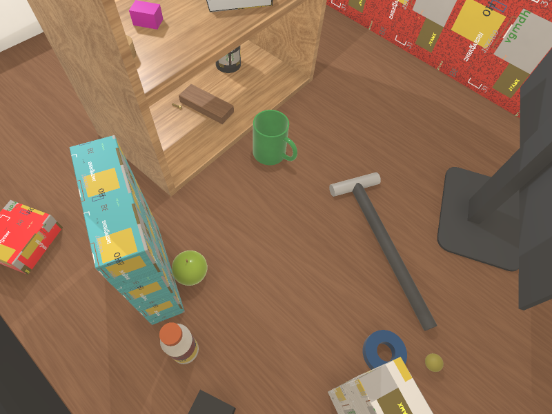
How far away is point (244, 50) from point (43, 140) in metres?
0.543

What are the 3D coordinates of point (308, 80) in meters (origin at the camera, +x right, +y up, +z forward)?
(0.085, 0.328, 0.981)

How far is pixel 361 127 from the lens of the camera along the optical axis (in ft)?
3.027

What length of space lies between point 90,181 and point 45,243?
0.327m

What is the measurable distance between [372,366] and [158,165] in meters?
0.521

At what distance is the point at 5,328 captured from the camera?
1128 millimetres

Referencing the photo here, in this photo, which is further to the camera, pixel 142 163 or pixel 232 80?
pixel 232 80

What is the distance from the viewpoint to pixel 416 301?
69.0 cm

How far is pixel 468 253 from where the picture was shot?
759 millimetres

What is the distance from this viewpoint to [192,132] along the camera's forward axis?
2.844ft

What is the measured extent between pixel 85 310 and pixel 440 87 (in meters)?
0.987

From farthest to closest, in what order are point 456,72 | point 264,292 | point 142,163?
point 456,72
point 142,163
point 264,292

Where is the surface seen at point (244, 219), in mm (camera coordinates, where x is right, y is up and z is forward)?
(-65, -26, 779)

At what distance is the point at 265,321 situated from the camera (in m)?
0.680

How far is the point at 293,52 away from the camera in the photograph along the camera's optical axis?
0.954m

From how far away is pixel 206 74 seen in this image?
96.2cm

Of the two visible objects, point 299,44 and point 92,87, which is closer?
point 92,87

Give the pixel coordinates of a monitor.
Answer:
(501, 227)

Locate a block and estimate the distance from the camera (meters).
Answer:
(206,103), 0.880 meters
